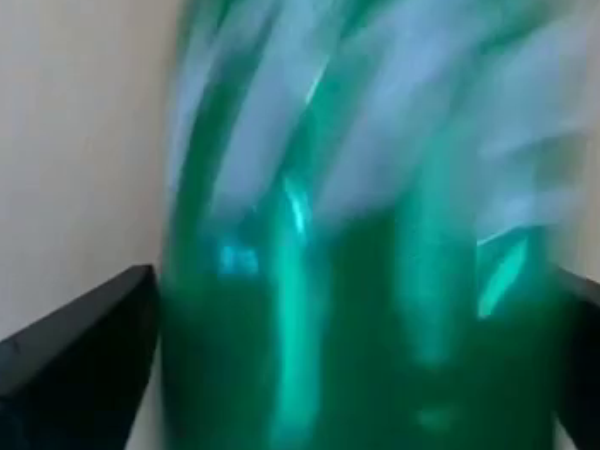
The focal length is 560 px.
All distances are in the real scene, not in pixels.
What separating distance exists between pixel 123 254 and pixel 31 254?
0.019m

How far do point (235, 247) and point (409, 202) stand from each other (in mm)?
30

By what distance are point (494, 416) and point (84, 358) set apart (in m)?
0.065

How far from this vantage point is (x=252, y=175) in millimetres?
96

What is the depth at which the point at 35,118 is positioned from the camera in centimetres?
11.2

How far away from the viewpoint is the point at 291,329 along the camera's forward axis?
93 millimetres

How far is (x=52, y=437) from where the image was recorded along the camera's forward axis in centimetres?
6.9

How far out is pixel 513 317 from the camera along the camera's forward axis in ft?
0.311

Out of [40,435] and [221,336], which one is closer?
[40,435]

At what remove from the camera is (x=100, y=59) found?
113 millimetres

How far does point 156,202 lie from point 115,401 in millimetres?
43

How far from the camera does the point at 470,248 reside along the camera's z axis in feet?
0.307

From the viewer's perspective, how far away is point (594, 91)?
0.127m

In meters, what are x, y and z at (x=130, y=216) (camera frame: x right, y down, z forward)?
(-0.035, -0.002, 0.115)

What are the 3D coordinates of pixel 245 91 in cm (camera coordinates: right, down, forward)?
(-1.0, -2.4, 10.0)

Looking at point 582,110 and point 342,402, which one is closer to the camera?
point 342,402

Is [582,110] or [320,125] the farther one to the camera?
[582,110]

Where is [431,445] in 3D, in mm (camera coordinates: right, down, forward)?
(21, 36, 93)

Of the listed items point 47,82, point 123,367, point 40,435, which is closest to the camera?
point 40,435

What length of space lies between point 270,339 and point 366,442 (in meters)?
0.023

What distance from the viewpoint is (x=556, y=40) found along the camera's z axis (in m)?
0.125

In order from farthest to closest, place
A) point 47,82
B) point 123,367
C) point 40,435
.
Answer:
point 47,82 > point 123,367 > point 40,435

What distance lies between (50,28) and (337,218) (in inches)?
2.85
